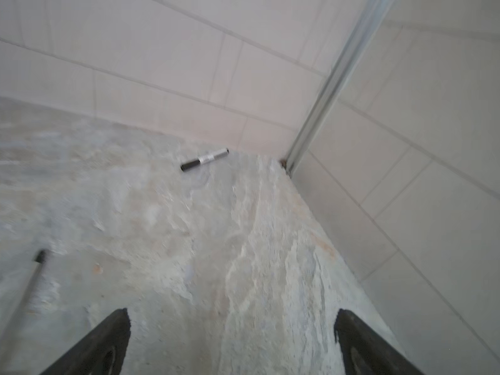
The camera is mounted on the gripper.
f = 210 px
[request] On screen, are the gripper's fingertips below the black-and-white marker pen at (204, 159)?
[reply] yes
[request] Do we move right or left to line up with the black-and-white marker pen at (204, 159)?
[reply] left
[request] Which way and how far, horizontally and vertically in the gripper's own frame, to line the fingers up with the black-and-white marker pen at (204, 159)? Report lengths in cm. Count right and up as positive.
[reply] (-5.0, -3.5)
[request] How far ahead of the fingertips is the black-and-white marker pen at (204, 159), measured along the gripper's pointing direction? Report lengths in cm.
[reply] 32.0
